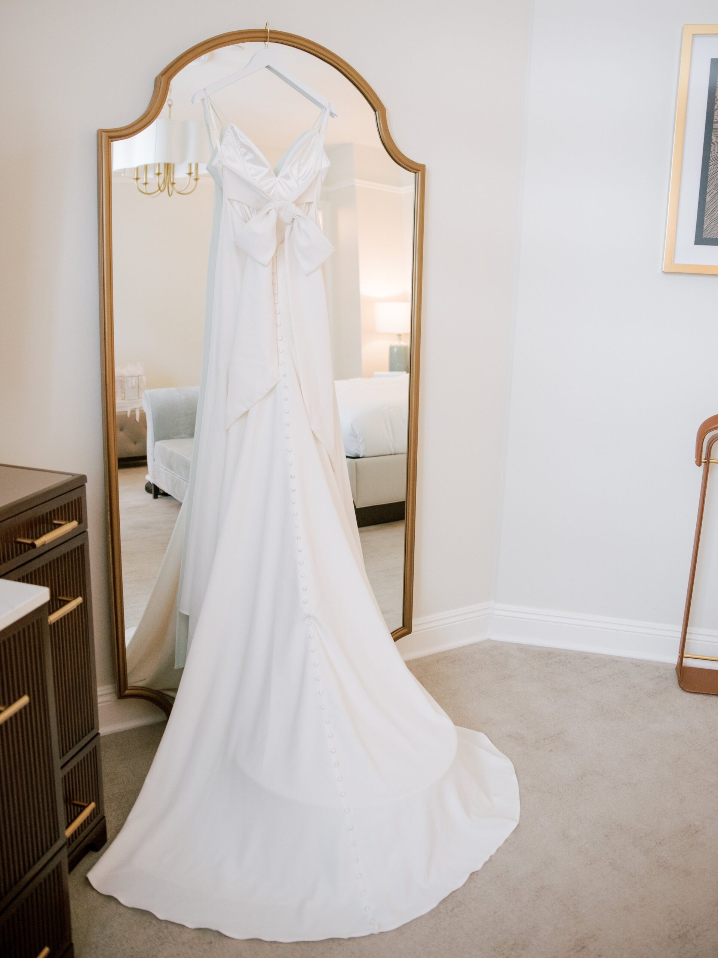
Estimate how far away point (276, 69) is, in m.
2.01
